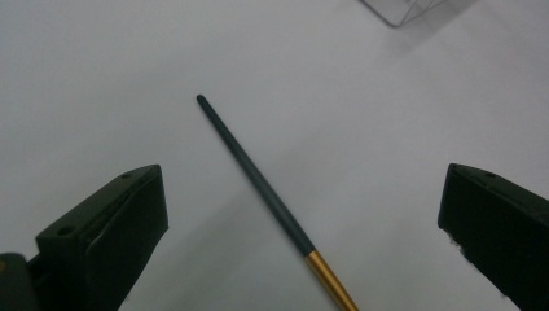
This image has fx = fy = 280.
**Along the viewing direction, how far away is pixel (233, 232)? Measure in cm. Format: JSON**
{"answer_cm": 14.4}

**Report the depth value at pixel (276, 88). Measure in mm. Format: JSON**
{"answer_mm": 188}

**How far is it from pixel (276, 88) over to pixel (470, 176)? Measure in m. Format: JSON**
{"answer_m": 0.132}

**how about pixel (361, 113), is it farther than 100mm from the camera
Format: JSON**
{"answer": true}

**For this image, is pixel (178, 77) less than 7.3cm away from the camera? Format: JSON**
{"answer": false}

